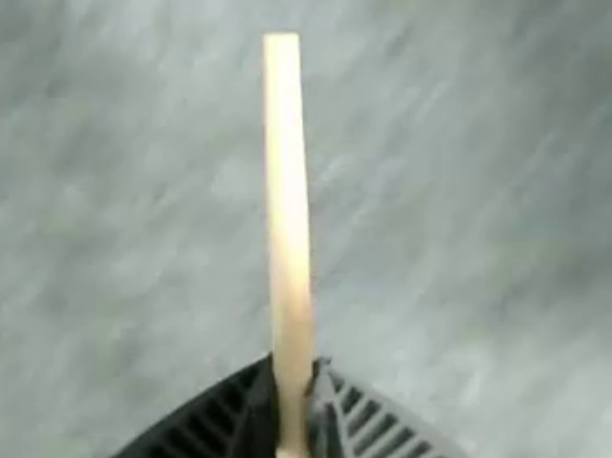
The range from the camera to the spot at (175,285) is 19.9cm.
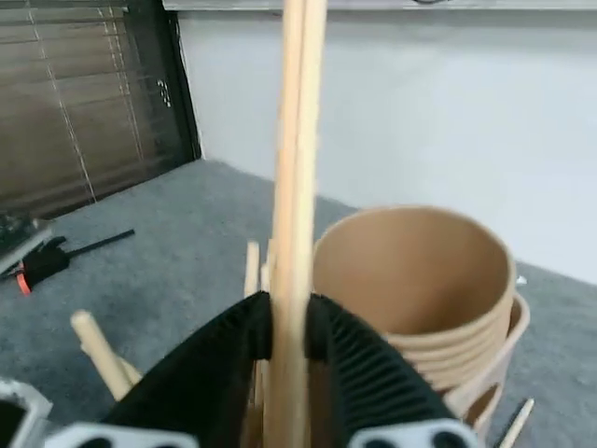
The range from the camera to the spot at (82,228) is 53.4cm.
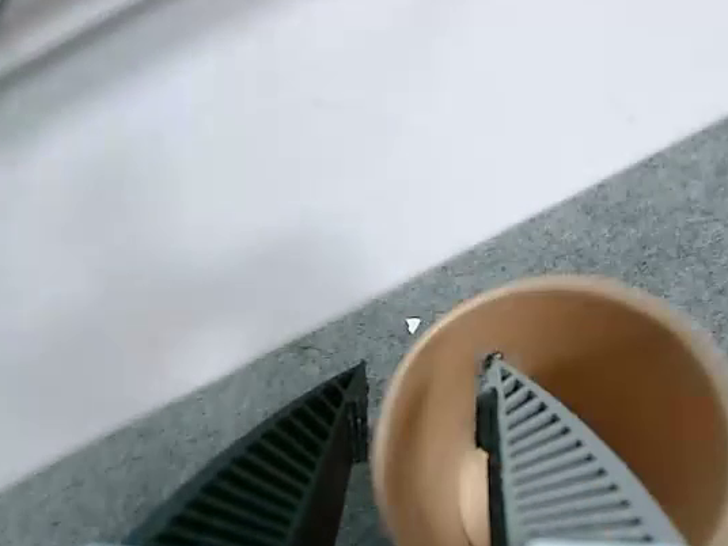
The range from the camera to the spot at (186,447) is 39.4cm.
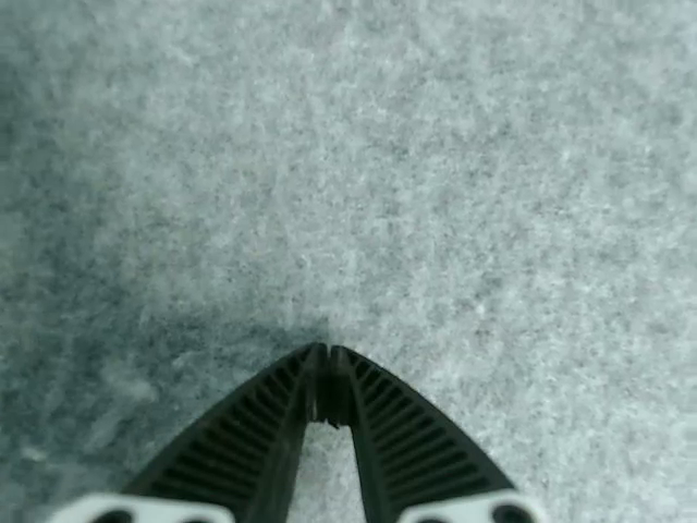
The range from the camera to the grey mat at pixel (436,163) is 13.1cm.
